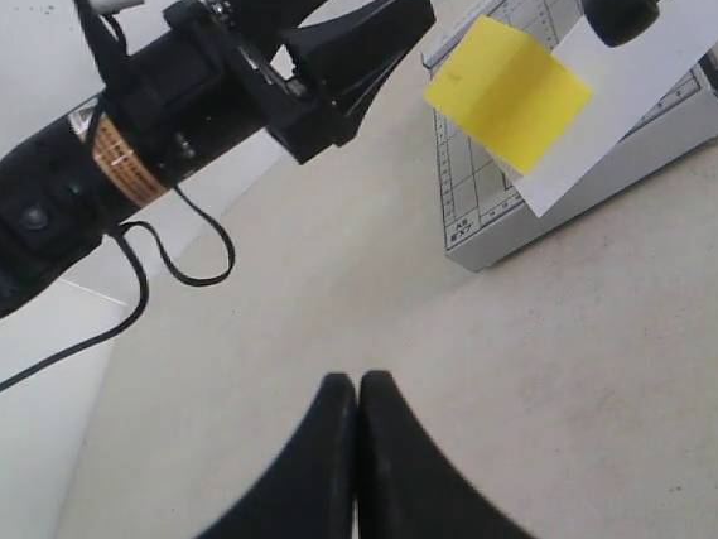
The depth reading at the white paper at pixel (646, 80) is 33.4 centimeters.
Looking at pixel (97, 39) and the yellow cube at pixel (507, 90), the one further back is the yellow cube at pixel (507, 90).
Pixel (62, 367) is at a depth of 101.6 centimeters.
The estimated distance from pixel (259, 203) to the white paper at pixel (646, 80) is 59.6 centimeters.
